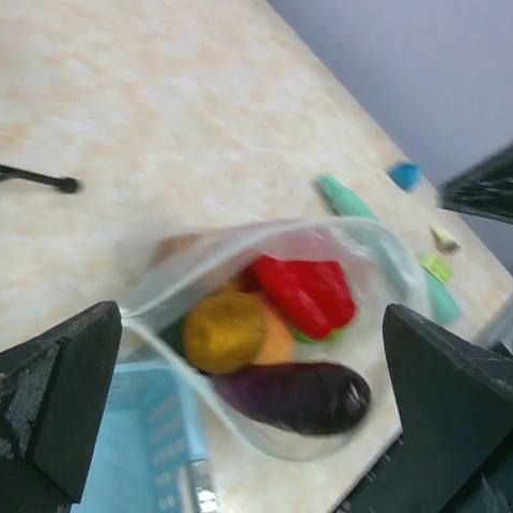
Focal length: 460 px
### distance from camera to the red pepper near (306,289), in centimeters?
approx. 36.0 cm

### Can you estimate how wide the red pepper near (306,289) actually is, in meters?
approx. 0.070 m

